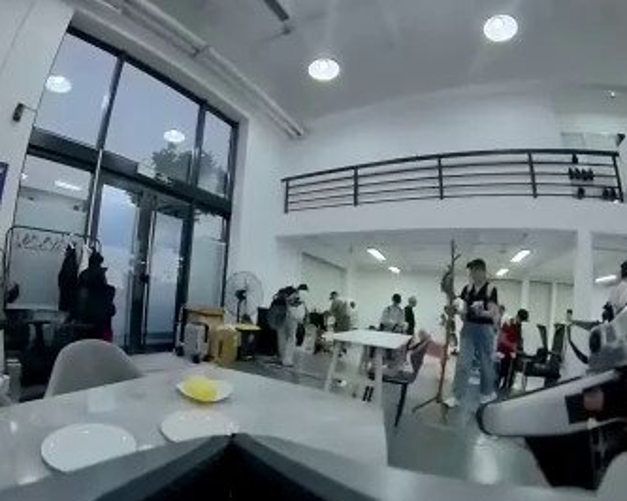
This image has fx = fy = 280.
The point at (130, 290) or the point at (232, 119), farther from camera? The point at (232, 119)
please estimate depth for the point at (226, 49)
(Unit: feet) ~15.0 feet
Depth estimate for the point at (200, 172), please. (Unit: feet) ~15.6 feet
